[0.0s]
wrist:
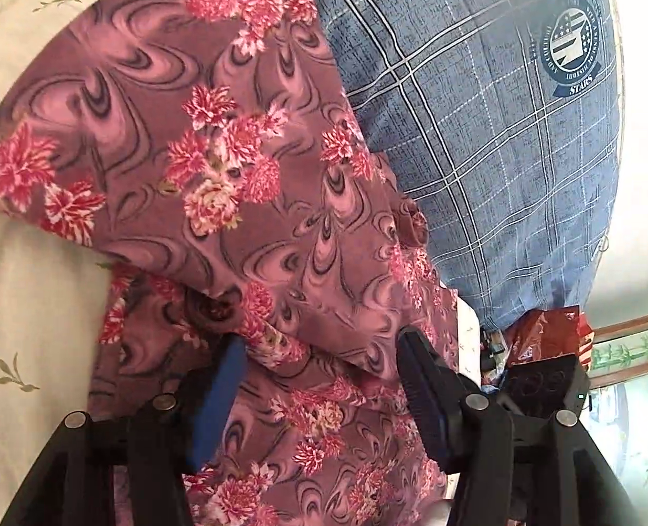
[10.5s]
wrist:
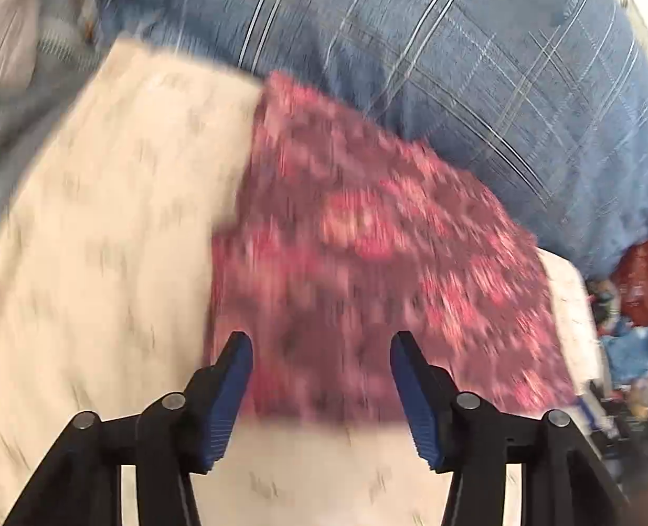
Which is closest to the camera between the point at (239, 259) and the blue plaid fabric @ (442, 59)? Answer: the point at (239, 259)
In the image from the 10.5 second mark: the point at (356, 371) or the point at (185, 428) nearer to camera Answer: the point at (185, 428)
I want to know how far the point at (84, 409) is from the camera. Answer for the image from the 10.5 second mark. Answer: 9 cm
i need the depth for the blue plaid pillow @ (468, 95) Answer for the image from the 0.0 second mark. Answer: 25 cm
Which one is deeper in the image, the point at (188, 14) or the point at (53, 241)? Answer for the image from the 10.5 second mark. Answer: the point at (188, 14)
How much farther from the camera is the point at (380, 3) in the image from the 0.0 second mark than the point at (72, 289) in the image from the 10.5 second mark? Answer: 8 cm
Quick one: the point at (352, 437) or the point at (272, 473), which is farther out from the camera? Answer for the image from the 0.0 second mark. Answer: the point at (352, 437)
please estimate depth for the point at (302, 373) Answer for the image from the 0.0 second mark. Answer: 15 cm
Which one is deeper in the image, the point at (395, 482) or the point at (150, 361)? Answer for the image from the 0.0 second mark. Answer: the point at (395, 482)
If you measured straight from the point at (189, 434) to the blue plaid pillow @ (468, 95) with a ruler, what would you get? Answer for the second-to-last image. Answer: 32 cm
